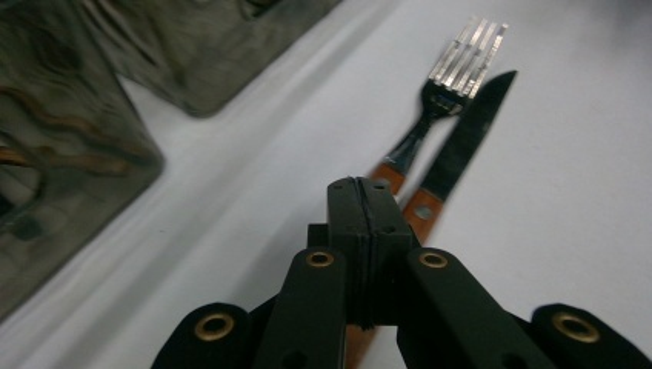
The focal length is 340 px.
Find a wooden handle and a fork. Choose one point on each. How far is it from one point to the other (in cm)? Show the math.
Wooden handle: at (422, 211), depth ≈ 12.6 cm
Fork: at (459, 73), depth ≈ 18.0 cm
Difference across the image ≈ 7.9 cm
Depth difference = 18.0 − 12.6 = 5.4 cm
Straight-line distance = √(difference across the image² + depth difference²) = √(7.9² + 5.4²) = 9.6 cm
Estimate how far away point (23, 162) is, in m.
0.09
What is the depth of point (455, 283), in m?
0.06
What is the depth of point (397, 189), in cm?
13.3
